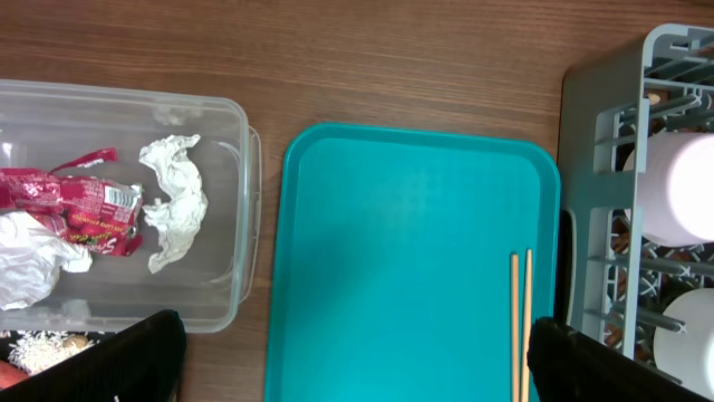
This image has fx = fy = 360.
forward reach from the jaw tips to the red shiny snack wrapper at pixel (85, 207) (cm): 24.0
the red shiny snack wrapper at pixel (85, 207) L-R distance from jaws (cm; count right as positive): -26.5
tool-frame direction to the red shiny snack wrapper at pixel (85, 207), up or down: down
